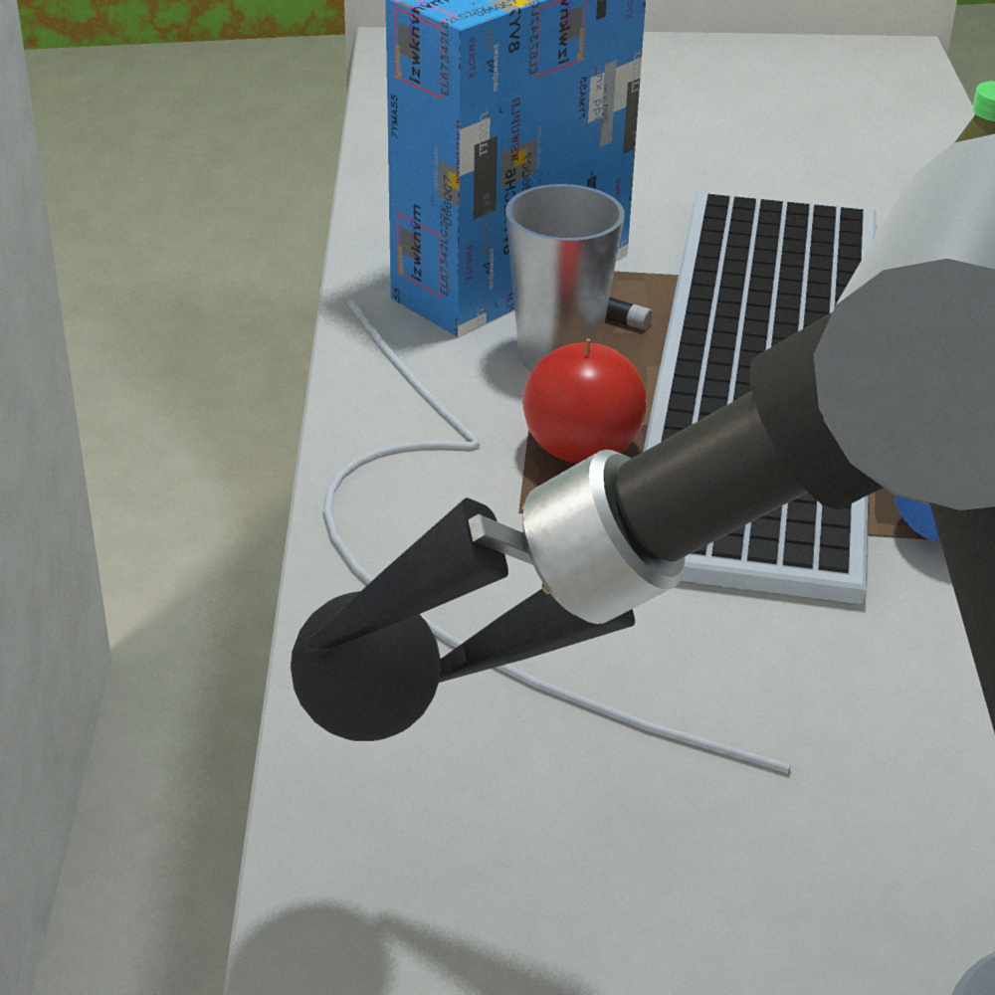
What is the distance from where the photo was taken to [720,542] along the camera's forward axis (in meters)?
0.981

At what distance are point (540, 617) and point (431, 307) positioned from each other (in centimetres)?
47.3

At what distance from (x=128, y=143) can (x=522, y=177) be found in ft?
6.871

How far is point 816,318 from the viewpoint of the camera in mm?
1170

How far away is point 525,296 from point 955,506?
0.592 metres

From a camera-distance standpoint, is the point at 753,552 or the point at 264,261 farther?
the point at 264,261

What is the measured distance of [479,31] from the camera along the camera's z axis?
1.061 meters

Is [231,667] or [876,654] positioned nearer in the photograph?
[876,654]

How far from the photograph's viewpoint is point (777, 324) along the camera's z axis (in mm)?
1163

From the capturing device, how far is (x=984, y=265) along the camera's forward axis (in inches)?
19.48

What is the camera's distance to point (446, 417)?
1097 millimetres

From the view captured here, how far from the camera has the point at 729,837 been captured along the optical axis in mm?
833

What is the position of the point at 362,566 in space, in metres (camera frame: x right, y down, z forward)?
(-0.073, 0.038, 0.985)

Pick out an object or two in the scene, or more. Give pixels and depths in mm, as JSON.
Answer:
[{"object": "cup", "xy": [561, 268], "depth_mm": 1080}]

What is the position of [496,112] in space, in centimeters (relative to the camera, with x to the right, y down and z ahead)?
(-0.1, -23.4, 110.3)

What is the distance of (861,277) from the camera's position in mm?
522

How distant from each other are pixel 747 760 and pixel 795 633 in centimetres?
10.2

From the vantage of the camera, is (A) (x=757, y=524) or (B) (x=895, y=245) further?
(A) (x=757, y=524)
